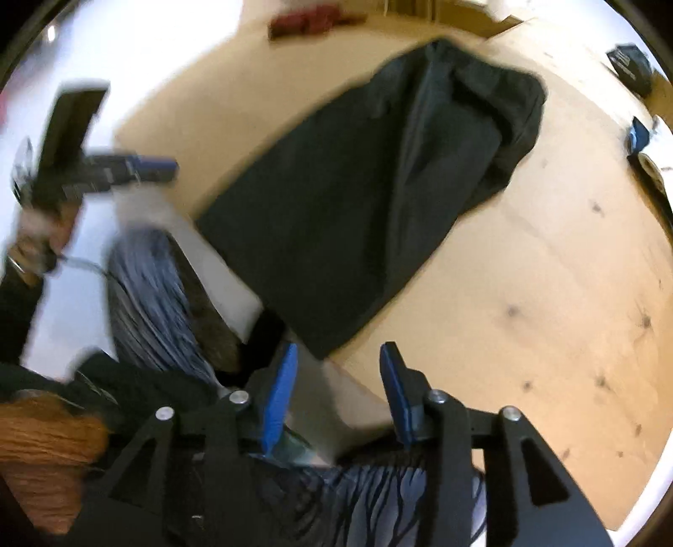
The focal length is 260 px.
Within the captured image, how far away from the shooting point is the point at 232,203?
8.43 inches

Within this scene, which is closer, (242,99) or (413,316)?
(413,316)

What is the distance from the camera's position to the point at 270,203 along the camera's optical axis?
0.681 ft

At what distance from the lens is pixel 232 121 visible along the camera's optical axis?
0.866 ft

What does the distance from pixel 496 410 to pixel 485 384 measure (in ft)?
0.074

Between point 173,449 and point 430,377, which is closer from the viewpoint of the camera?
point 173,449

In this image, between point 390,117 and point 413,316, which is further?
point 390,117

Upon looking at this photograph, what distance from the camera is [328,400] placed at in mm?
159

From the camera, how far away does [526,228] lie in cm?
17.3

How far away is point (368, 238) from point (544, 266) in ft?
0.490

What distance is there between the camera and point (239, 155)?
0.784 feet

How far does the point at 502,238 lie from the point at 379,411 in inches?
6.25

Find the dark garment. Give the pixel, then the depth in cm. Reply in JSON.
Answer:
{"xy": [358, 202], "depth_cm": 19.3}

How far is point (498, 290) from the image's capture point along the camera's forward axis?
16.3 cm

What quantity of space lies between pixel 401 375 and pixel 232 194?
0.209 metres

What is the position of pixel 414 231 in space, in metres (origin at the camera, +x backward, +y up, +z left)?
(-0.179, 0.035, -0.055)

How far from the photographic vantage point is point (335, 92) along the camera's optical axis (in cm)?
25.3

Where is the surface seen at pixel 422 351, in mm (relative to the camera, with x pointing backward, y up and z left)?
(-160, -47, -56)
